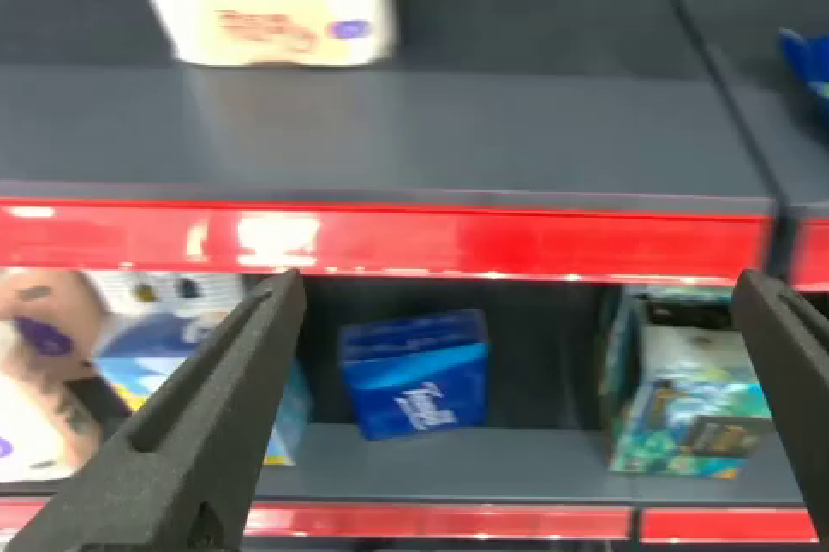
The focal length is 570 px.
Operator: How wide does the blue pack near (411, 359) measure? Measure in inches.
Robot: 5.4 inches
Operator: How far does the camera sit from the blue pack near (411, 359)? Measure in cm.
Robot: 54.2 centimeters
